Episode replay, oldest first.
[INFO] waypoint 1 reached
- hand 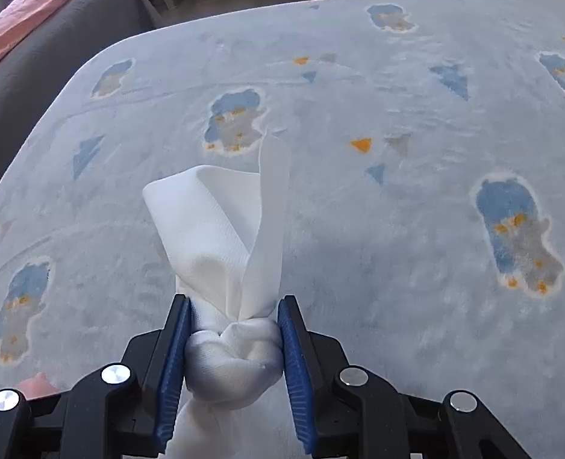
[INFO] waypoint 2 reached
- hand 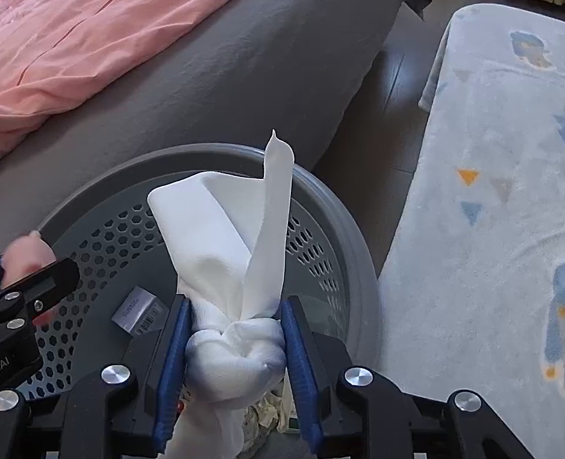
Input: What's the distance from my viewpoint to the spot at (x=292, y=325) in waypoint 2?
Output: Maybe 107 millimetres.
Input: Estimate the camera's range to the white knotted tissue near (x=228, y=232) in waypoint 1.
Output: It's 132 millimetres away.
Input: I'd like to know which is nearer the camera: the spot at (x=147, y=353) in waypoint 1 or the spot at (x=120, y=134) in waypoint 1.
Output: the spot at (x=147, y=353) in waypoint 1
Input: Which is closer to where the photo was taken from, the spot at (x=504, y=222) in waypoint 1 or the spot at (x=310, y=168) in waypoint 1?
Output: I'd say the spot at (x=504, y=222) in waypoint 1.
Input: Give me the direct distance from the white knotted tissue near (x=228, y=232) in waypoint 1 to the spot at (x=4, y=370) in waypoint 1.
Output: Best guess: 202 millimetres.
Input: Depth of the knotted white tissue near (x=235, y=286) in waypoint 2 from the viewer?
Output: Estimated at 119 millimetres.
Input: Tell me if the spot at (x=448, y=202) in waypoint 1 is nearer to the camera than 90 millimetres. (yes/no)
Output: no
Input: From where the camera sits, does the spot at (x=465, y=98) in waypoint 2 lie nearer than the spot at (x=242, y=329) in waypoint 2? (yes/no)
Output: no
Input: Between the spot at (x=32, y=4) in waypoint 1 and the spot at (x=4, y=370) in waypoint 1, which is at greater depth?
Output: That would be the spot at (x=32, y=4) in waypoint 1.
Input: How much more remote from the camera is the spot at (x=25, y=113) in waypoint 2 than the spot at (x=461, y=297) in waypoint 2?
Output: I'd say 90 millimetres.
